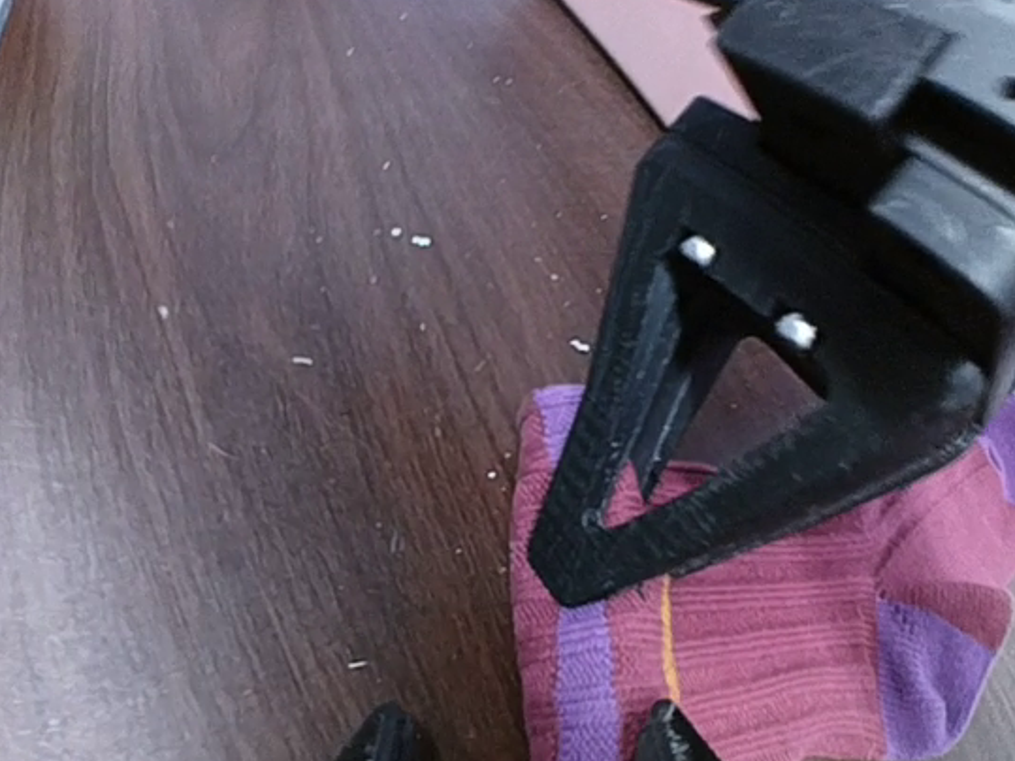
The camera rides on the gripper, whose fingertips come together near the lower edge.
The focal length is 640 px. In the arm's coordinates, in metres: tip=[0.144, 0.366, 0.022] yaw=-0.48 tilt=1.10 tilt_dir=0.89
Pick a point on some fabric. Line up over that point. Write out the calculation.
Fabric: pixel (848, 639)
Going straight down, the gripper lands at: (495, 740)
Error right in the image ≈ 0.091 m
Error up in the image ≈ 0.020 m
Image right, in the arm's axes = (cos(yaw), sin(yaw)) = (cos(-0.48), sin(-0.48)) = (0.887, -0.462)
Image up, in the arm's axes = (-sin(yaw), cos(yaw)) = (0.462, 0.887)
Move = error right * image right + error up * image up = 0.091 * (0.887, -0.462) + 0.020 * (0.462, 0.887) = (0.090, -0.024) m
Goal = tip + move = (0.144, 0.366) + (0.090, -0.024) = (0.234, 0.342) m
Distance to move = sqrt(0.090^2 + (-0.024)^2) = 0.093 m
Already lined up (within 0.02 m)? 0.093 >= 0.02, so no
